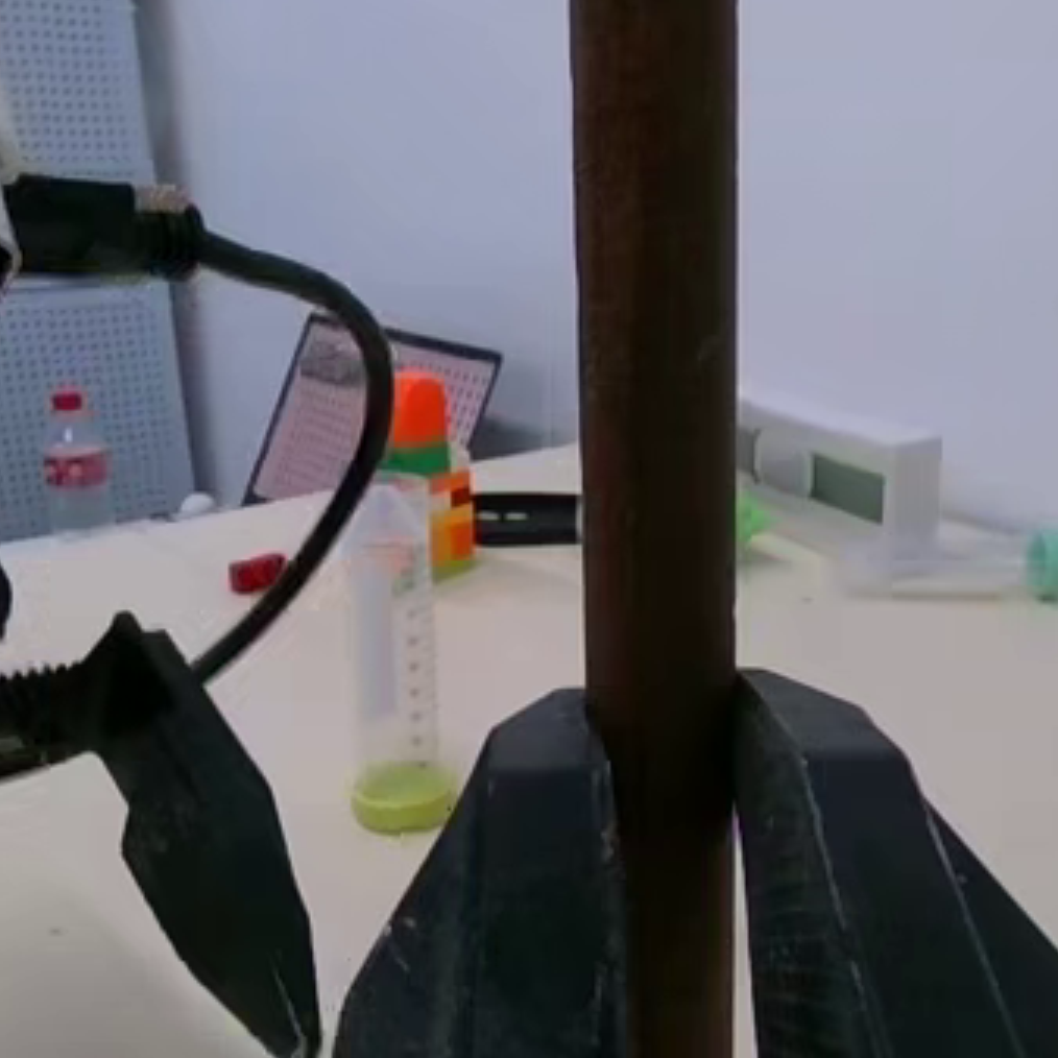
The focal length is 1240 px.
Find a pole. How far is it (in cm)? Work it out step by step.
Location: (649, 327)
Endpoints: (586, 610), (734, 610)
Apparent span = 734 − 586 = 148 px
True span ≈ 1.1 cm
Depth = focal length × true span ÷ apparent span = 1240 × 1.1 ÷ 148 = 9.2 cm
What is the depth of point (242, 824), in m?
0.18
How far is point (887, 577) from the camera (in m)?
0.65
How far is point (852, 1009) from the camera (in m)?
0.06
